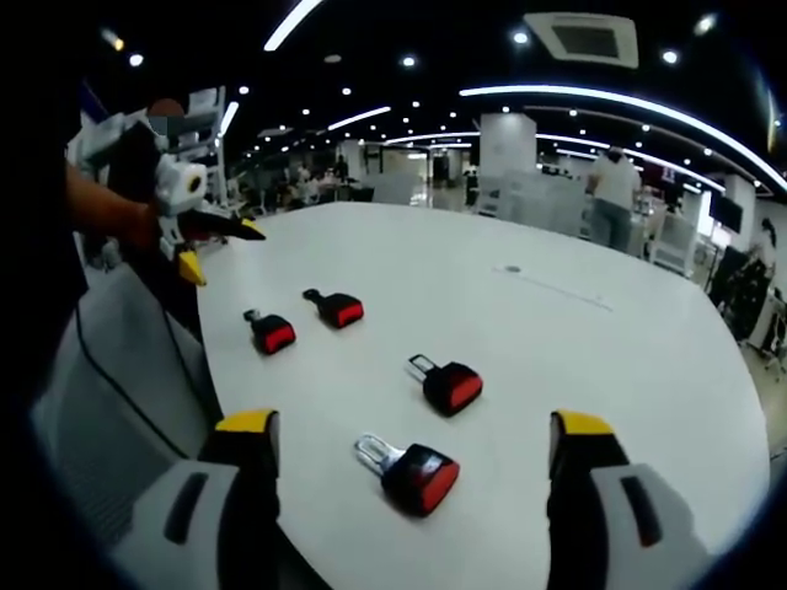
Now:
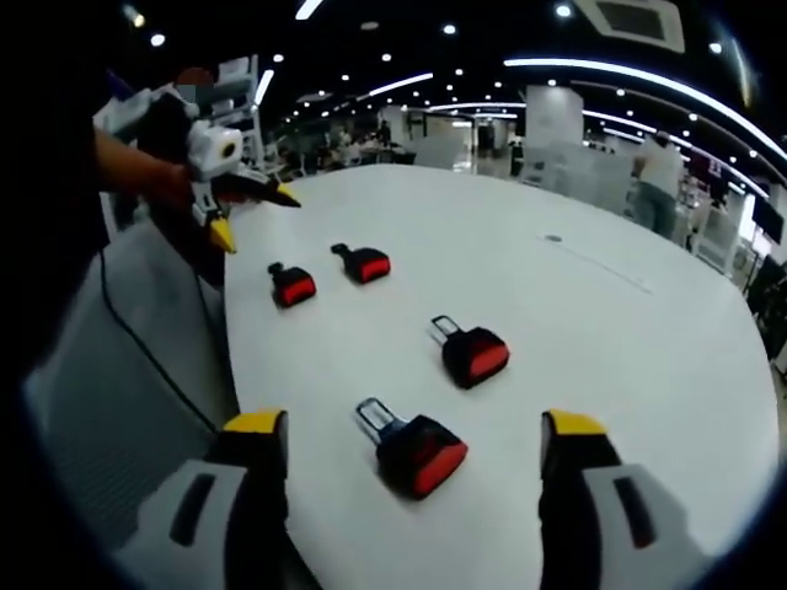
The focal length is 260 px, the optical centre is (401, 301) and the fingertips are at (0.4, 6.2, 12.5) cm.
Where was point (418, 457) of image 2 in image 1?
[420, 478]
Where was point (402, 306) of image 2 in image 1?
[379, 348]
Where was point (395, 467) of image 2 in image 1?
[400, 491]
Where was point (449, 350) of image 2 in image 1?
[429, 386]
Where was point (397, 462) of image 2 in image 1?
[402, 486]
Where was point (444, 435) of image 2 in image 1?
[438, 458]
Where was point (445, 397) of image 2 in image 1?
[431, 427]
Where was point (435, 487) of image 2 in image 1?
[437, 504]
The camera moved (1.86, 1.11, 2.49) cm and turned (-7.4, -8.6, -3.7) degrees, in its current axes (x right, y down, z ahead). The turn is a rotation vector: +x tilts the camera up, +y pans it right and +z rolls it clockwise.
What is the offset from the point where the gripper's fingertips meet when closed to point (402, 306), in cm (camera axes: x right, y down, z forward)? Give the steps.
In image 1: (379, 348)
Lens distortion: small
With the camera's turn undone = (379, 348) rotated by (7.4, 8.6, 3.7) degrees = (416, 314)
Disparity in x = 416 - 402 = 14 px
Pixels from centre = 416 - 401 = 15 px
Depth = (focal length × move right - pixels from centre × move ahead) / disparity = (260 × 1.86 - 15 × 2.49) / 14 = (483.6 - 37.35) / 14 = 446.25 / 14 = 31.9 cm
Right of the camera = (x - centre x) × depth / focal length = (402 - 401) × 31.9 / 260 = 0.1 cm
Down from the camera = (y - centre y) × depth / focal length = (306 - 301) × 31.9 / 260 = 0.6 cm
From the fingertips = (right, down, depth) - fingertips = (0.1, 0.6, 31.9) - (0.4, 6.2, 12.5) = (-0.3, -5.6, 19.4) cm
Between the fingers? no
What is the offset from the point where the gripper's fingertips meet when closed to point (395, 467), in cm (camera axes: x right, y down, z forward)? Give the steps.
In image 1: (400, 491)
Lens distortion: too large to triangulate
Depth ≈ 14.3 cm
Right of the camera ≈ -0.4 cm
Down from the camera ≈ 10.8 cm
From the fingertips = (right, down, depth) - fingertips = (-0.4, 10.8, 14.3) - (0.4, 6.2, 12.5) = (-0.8, 4.6, 1.8) cm
Between the fingers? no
